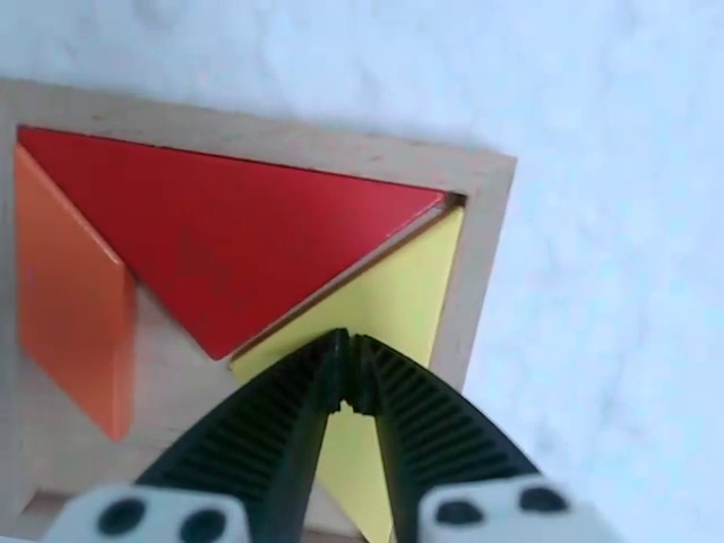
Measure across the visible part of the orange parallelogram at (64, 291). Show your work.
Actual span: about 2.6 cm
Opposite edges: (18, 292), (134, 290)
Apparent span = sqrt((134 - 18)^2 + (292 - 290)^2) = 116 px
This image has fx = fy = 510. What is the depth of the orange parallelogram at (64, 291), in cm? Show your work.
Distance = focal length * actual span / apparent span = 510 * 2.6 / 116 = 11.4 cm
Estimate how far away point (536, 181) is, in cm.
11.8
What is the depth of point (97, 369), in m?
0.123
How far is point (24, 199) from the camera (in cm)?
11.2
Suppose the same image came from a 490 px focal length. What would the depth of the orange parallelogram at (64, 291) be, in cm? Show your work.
Distance = focal length * actual span / apparent span = 490 * 2.6 / 116 = 11.0 cm
